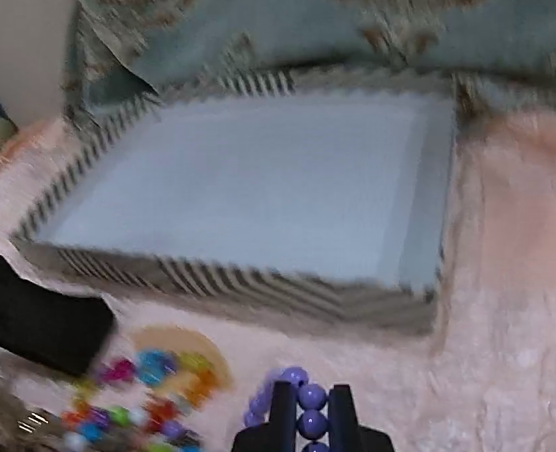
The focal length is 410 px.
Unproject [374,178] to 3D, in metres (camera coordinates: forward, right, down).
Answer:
(0.280, 0.067, -0.034)

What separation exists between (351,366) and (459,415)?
56 millimetres

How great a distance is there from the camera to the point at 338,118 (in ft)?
1.14

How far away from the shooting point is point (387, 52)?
0.34m

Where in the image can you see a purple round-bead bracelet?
(313,425)

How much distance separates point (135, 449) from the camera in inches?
6.18

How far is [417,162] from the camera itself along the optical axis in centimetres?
28.3

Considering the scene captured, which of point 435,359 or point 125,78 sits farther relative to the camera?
point 125,78

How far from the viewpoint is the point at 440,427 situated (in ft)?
0.48

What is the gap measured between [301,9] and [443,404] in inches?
14.39

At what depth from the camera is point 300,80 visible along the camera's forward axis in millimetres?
362

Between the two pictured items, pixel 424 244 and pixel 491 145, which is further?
pixel 491 145

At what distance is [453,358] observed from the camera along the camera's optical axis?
0.560 ft

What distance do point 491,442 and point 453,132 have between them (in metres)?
0.20

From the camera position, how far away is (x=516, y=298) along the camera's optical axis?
18.4cm

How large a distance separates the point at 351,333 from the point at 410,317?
0.03 m

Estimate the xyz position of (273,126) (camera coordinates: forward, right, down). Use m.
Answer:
(0.363, -0.005, -0.091)
